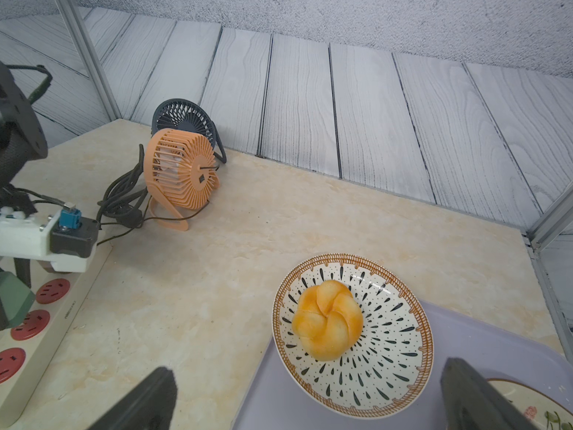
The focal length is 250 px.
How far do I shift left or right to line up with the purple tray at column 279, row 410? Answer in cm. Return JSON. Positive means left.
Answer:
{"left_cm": 2.0}
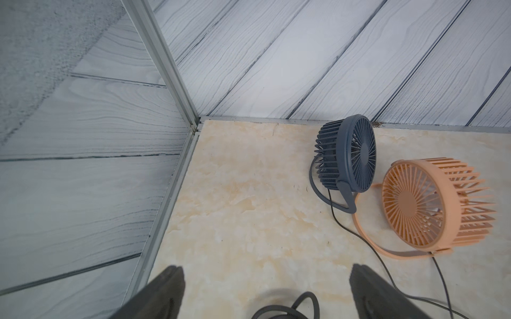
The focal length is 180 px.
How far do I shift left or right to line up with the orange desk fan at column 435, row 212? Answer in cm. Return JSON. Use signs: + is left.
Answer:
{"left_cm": -22.3}
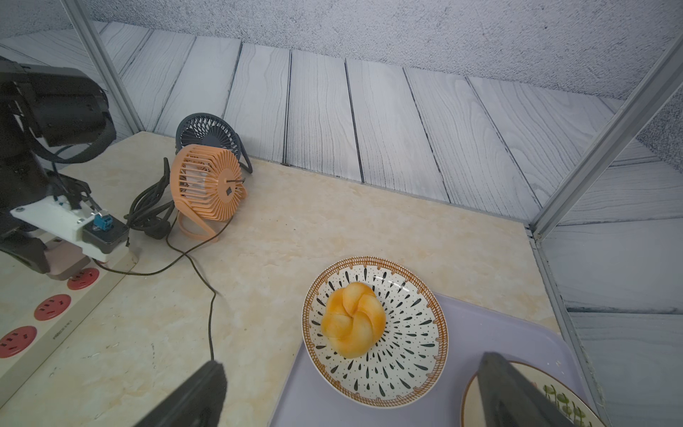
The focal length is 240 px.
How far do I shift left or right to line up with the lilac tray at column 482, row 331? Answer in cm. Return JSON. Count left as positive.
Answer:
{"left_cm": -21.4}
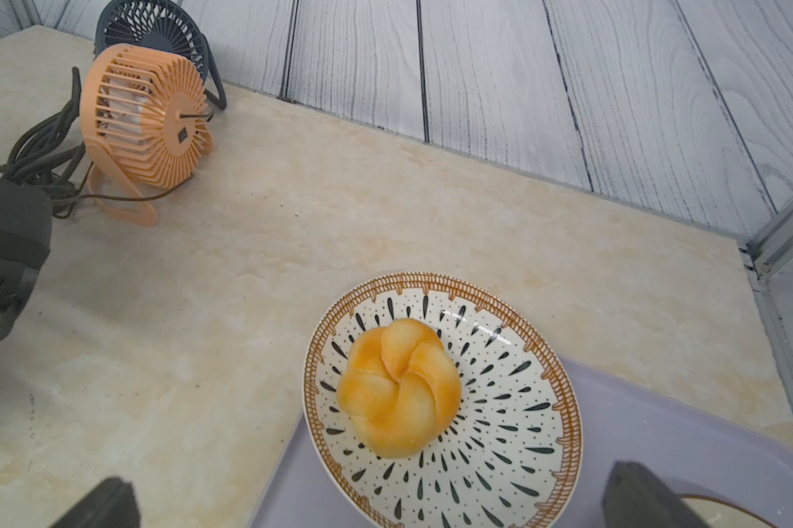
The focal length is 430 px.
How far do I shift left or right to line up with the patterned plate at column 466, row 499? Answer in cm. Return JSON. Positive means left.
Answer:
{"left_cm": -7.6}
